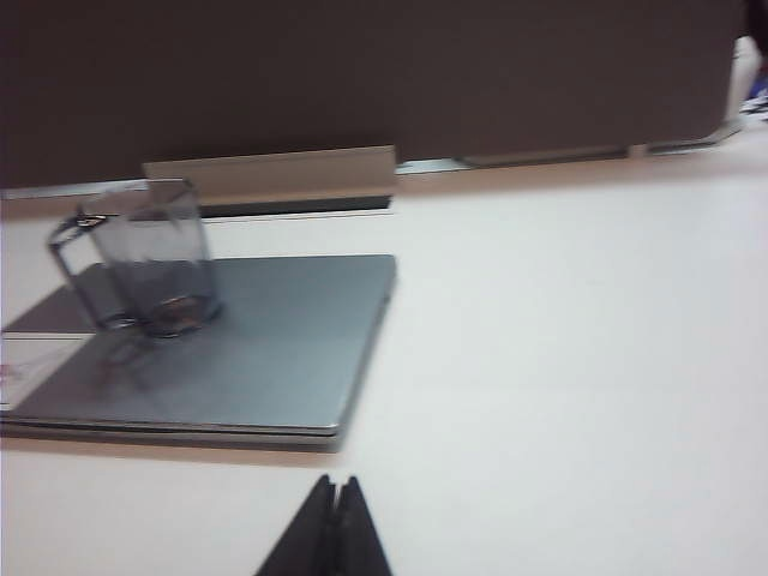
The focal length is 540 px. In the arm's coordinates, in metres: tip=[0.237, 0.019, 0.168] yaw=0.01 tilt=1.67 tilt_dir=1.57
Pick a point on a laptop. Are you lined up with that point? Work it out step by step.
Laptop: at (289, 348)
Going straight down, the gripper lands: below the image
Gap right in the image ≈ -0.080 m
Gap up in the image ≈ 0.259 m
Image right, in the arm's axes = (cos(yaw), sin(yaw)) = (cos(0.01), sin(0.01)) = (1.000, 0.010)
Image up, in the arm's axes = (-sin(yaw), cos(yaw)) = (-0.010, 1.000)
Move = gap right × image right + gap up × image up = -0.080 × (1.000, 0.010) + 0.259 × (-0.010, 1.000) = (-0.083, 0.258) m
New position = tip + move = (0.237, 0.019) + (-0.083, 0.258) = (0.154, 0.277) m
Length of the move = √((-0.083)² + 0.258²) = 0.271 m
Lined up (within 0.02 m)? 0.271 ≥ 0.02, so no
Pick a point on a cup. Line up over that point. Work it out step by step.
Cup: at (150, 255)
Going straight down, the gripper lands: below the image
Gap right in the image ≈ -0.172 m
Gap up in the image ≈ 0.287 m
Image right, in the arm's axes = (cos(yaw), sin(yaw)) = (cos(0.01), sin(0.01)) = (1.000, 0.010)
Image up, in the arm's axes = (-sin(yaw), cos(yaw)) = (-0.010, 1.000)
Move = gap right × image right + gap up × image up = -0.172 × (1.000, 0.010) + 0.287 × (-0.010, 1.000) = (-0.175, 0.285) m
New position = tip + move = (0.237, 0.019) + (-0.175, 0.285) = (0.062, 0.304) m
Length of the move = √((-0.175)² + 0.285²) = 0.334 m
Lined up before the move (within 0.02 m)? 0.334 ≥ 0.02, so no
